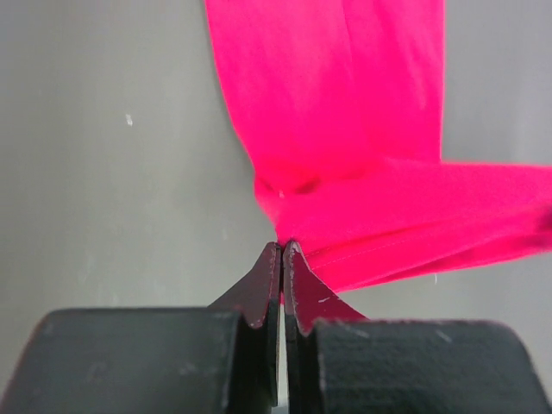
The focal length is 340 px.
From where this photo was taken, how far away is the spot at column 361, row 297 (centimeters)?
30.5
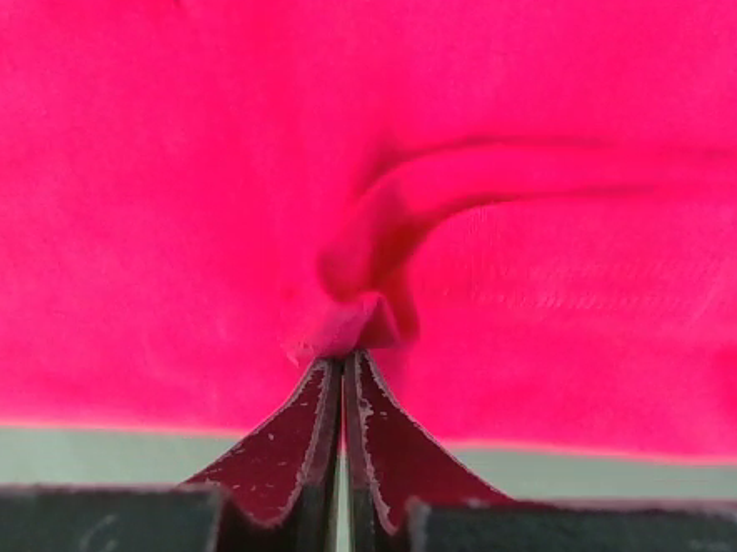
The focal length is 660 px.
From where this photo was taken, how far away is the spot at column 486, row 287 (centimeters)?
14.5
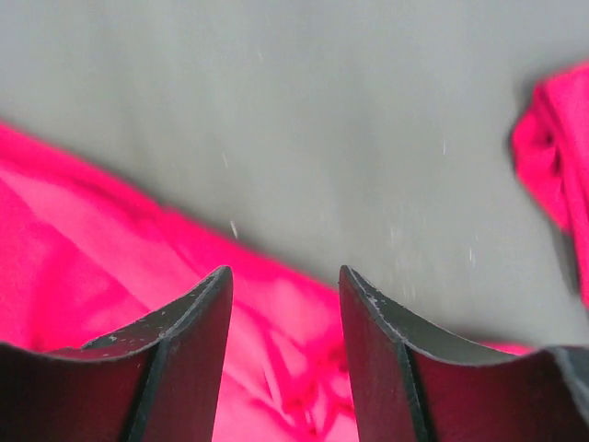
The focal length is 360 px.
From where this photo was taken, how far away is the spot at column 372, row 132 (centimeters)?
26.7
